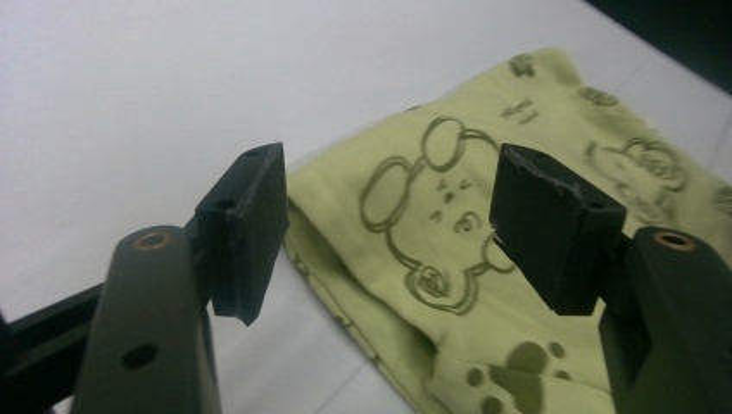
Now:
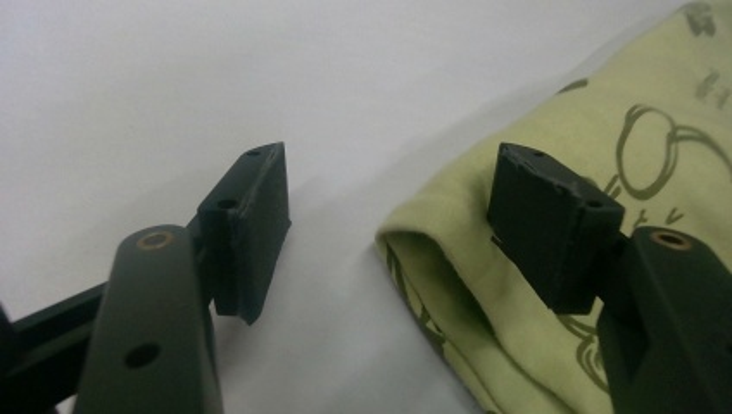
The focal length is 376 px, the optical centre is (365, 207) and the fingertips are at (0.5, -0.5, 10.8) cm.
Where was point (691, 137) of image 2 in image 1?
[476, 136]
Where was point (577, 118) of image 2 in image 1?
[397, 125]
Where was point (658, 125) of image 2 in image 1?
[452, 128]
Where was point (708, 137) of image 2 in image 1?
[488, 136]
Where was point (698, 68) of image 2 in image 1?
[513, 97]
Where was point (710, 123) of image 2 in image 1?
[504, 132]
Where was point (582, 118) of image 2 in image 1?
[401, 125]
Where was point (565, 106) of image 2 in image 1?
[397, 119]
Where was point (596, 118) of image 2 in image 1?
[409, 124]
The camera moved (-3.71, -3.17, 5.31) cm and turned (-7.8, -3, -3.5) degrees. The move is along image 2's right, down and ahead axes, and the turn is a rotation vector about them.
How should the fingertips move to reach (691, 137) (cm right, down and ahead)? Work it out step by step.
In image 1: (476, 136)
Lens distortion: small
Corrected for the turn = (476, 136) rotated by (7.8, 3, 3.5) degrees = (508, 88)
Disparity in x = 508 − 691 = -183 px
Pixels from centre = 508 − 365 = 143 px
Depth = (focal length × move right − pixels from centre × move ahead) / disparity = (376 × (-3.71) − 143 × 5.31) / (-183) = (-1394.96 − 759.33) / (-183) = -2154.29 / (-183) = 11.8 cm
Right of the camera ≈ 10.4 cm
Down from the camera ≈ -2.2 cm
Offset = (right, down, depth) − fingertips = (10.4, -2.2, 11.8) − (0.5, -0.5, 10.8) = (9.9, -1.7, 1.0) cm
If I closed now, would that point be between the fingertips? no
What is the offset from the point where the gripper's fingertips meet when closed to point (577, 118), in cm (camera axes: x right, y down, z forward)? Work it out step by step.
In image 1: (397, 125)
Lens distortion: small
Corrected for the turn = (397, 125) rotated by (7.8, 3, 3.5) degrees = (425, 72)
Disparity in x = 425 − 577 = -152 px
Pixels from centre = 425 − 365 = 60 px
Depth = (focal length × move right − pixels from centre × move ahead) / disparity = (376 × (-3.71) − 60 × 5.31) / (-152) = (-1394.96 − 318.6) / (-152) = -1713.56 / (-152) = 11.3 cm
Right of the camera = (x − centre x) × depth / focal length = (577 − 365) × 11.3 / 376 = 6.4 cm
Down from the camera = (y − centre y) × depth / focal length = (118 − 207) × 11.3 / 376 = -2.7 cm
Offset = (right, down, depth) − fingertips = (6.4, -2.7, 11.3) − (0.5, -0.5, 10.8) = (5.9, -2.2, 0.5) cm
If I closed now, would that point be between the fingertips? no
